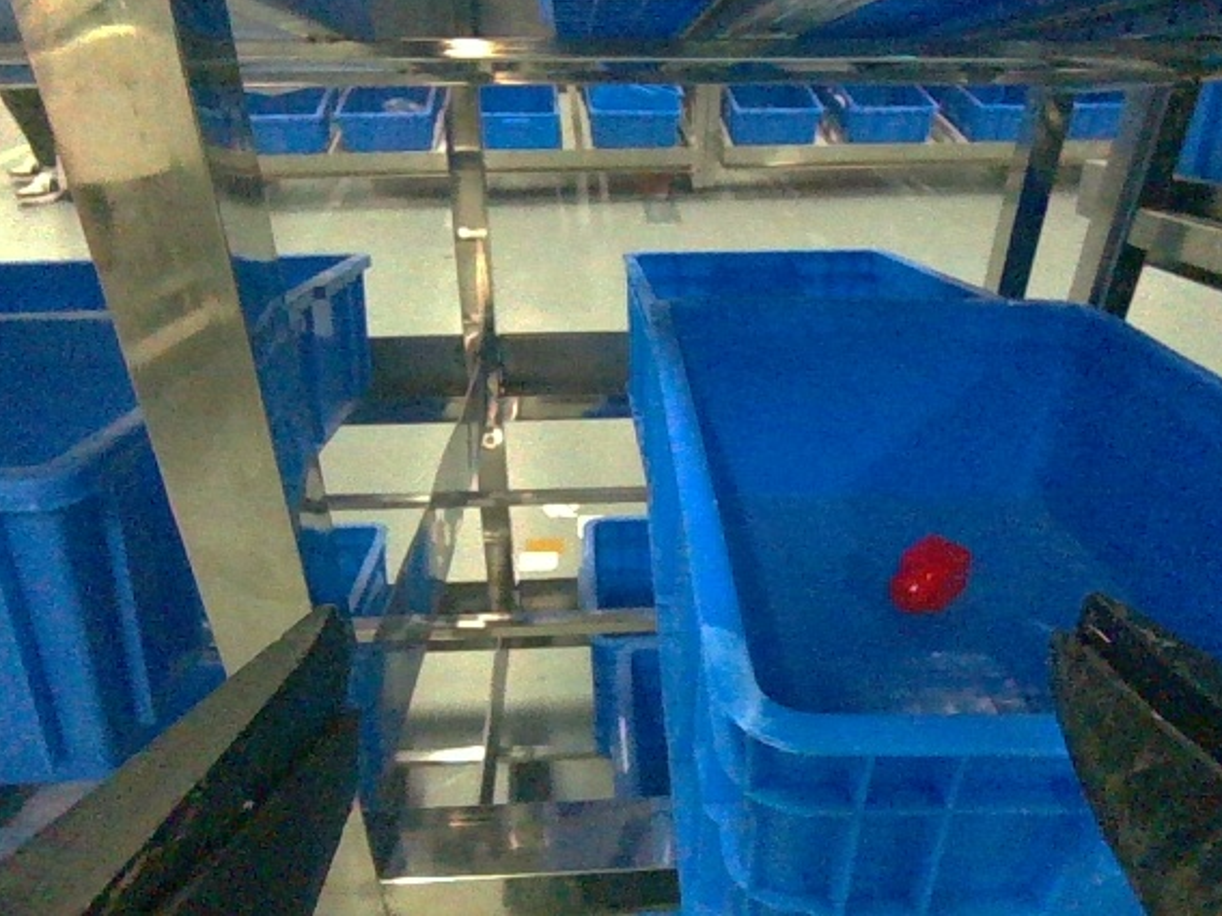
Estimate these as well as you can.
need width of the red block
About 4.5 cm.
